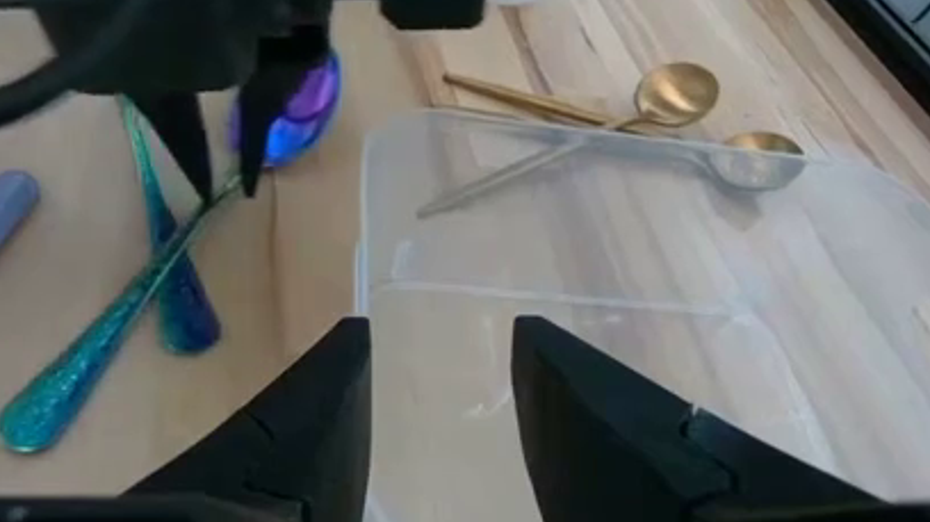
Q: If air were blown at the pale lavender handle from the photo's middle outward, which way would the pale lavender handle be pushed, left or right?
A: left
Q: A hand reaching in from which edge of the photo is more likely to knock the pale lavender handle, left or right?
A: left
